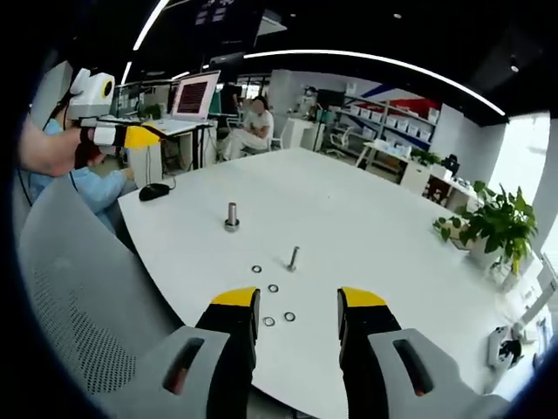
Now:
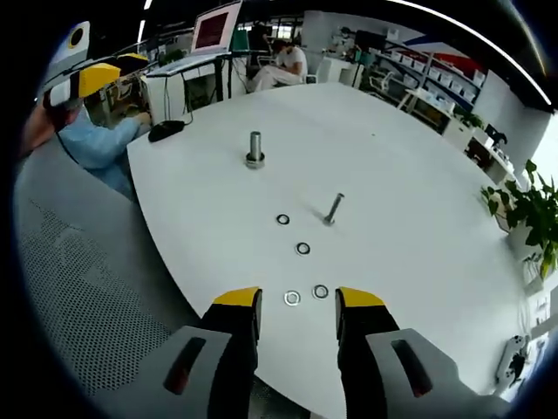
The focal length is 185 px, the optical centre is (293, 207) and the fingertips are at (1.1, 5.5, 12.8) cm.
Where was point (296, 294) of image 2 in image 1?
[271, 319]
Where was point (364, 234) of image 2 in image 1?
[320, 275]
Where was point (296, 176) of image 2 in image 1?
[265, 236]
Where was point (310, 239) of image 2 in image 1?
[278, 282]
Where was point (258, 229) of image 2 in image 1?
[238, 276]
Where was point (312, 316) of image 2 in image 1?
[286, 334]
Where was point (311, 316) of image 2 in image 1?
[285, 334]
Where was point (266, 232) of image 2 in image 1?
[243, 279]
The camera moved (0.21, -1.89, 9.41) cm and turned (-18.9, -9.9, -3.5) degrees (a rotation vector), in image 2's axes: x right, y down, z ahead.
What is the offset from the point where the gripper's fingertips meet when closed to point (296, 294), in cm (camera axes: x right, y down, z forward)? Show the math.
Same point in image 1: (271, 319)
Lens distortion: too large to triangulate
Estimated depth ~ 20.0 cm
Right of the camera ~ 0.3 cm
Down from the camera ~ 10.2 cm
From the fingertips = (right, down, depth) - fingertips = (0.3, 10.2, 20.0) - (1.1, 5.5, 12.8) = (-0.8, 4.7, 7.2) cm
Between the fingers? no
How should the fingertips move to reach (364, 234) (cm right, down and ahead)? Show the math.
Same point in image 1: (320, 275)
Lens distortion: too large to triangulate
Estimated depth ~ 26.4 cm
Right of the camera ~ 10.7 cm
Down from the camera ~ 4.0 cm
From the fingertips = (right, down, depth) - fingertips = (10.7, 4.0, 26.4) - (1.1, 5.5, 12.8) = (9.6, -1.5, 13.6) cm
Between the fingers? no
